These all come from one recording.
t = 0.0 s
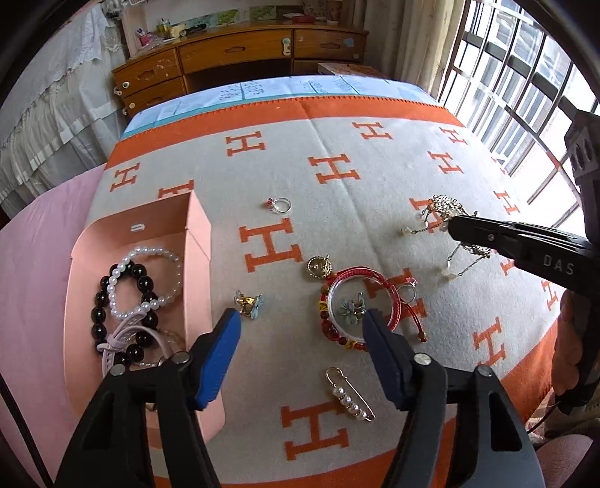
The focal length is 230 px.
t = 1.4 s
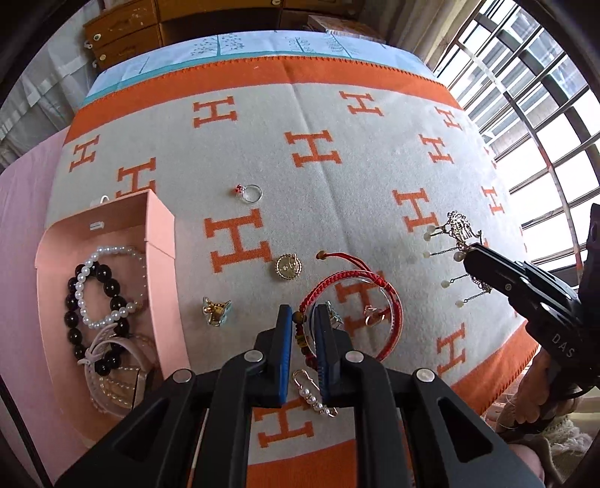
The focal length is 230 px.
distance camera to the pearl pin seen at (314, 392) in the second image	0.153 meters
